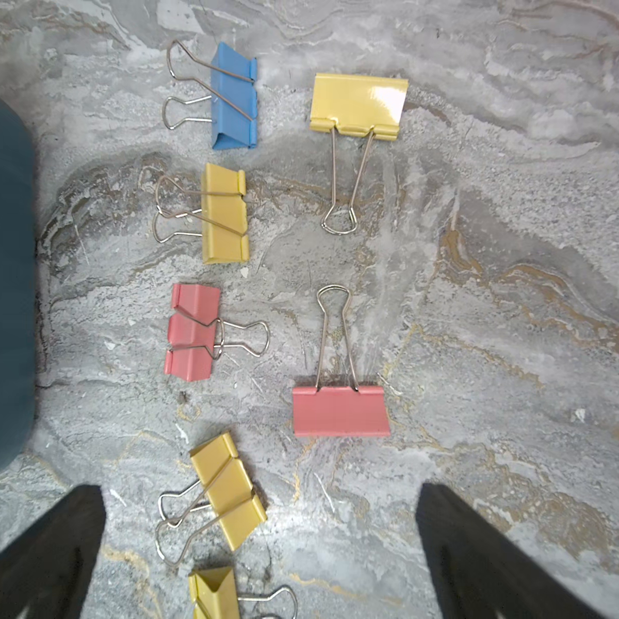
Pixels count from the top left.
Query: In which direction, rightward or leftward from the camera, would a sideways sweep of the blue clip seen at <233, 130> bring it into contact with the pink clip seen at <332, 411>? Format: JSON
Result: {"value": "rightward"}
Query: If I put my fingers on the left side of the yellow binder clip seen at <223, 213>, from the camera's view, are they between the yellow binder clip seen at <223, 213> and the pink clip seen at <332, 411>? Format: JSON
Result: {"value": "no"}
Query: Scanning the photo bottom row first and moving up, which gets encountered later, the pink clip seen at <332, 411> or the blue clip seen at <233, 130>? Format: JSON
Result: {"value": "the blue clip"}
